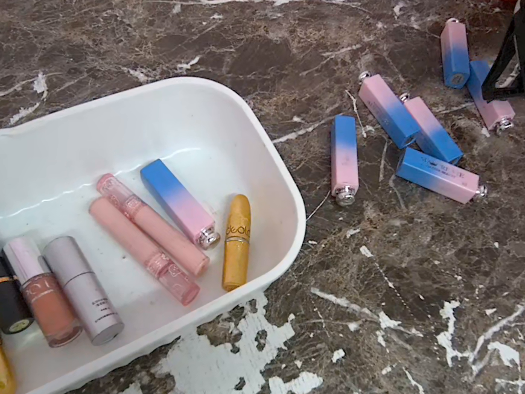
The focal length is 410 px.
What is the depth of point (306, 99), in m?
0.398
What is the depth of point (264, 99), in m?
0.391
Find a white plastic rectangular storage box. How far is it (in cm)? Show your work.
Position in the image: (13, 178)
Opposite edges: (35, 120), (121, 366)
Apparent size = √((121 − 35)² + (366 − 120)²) = 261 px
Real size ≈ 16.7 cm
Distance = focal length × real size ÷ apparent size = 410 × 16.7 ÷ 261 = 26.2 cm
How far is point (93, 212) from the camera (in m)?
0.308
